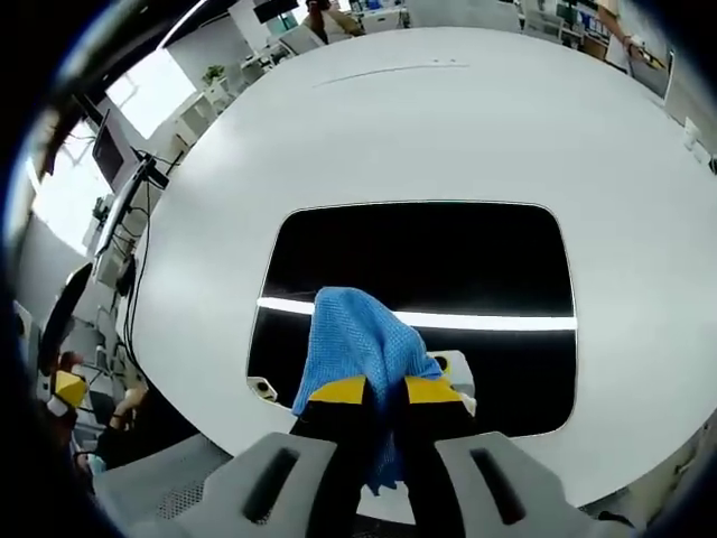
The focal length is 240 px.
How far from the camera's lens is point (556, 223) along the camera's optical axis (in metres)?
0.136

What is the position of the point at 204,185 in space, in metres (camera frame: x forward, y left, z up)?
(0.307, 0.282, 0.148)

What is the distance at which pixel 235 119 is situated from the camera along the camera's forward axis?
1.368ft

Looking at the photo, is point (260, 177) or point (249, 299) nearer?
point (249, 299)

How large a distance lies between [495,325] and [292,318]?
137 mm

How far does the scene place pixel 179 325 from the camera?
0.202m

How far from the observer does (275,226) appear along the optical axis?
0.211 m

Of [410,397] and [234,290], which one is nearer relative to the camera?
[410,397]

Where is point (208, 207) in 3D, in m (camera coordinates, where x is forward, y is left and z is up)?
(0.269, 0.230, 0.092)

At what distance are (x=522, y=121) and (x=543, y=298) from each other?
221mm

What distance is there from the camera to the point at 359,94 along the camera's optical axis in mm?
289

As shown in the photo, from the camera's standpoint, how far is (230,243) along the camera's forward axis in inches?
8.74

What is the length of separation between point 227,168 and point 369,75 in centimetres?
30.0

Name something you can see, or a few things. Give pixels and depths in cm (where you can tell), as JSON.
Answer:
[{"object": "white table", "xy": [371, 136], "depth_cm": 23.1}, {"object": "mirror", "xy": [448, 263]}, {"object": "blue cloth", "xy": [361, 342], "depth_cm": 11.1}]

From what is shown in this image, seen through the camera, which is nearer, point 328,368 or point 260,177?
point 328,368

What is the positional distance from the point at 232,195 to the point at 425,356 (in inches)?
11.55

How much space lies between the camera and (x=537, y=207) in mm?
145

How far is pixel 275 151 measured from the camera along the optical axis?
27.2 cm
